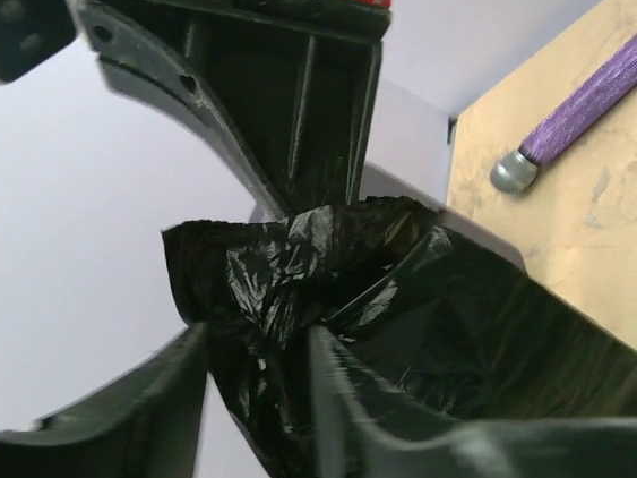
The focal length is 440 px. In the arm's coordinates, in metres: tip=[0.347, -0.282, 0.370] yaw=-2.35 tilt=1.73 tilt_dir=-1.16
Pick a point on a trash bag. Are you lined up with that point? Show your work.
Trash bag: at (454, 330)
Spot straight below the gripper: (257, 335)
Error right in the picture: about 0.031 m
Error up in the picture: about -0.006 m
Picture right, in the arm's axes = (cos(yaw), sin(yaw)) = (cos(-2.35), sin(-2.35)) = (-0.703, -0.711)
Picture up, in the arm's axes = (-sin(yaw), cos(yaw)) = (0.711, -0.703)
Move = error right * picture right + error up * picture up = 0.031 * (-0.703, -0.711) + (-0.006) * (0.711, -0.703) = (-0.026, -0.018) m
Target = tip + move = (0.347, -0.282) + (-0.026, -0.018) = (0.321, -0.300) m
Distance to move = sqrt((-0.026)^2 + (-0.018)^2) = 0.032 m
Lined up (within 0.02 m)? 0.032 >= 0.02, so no
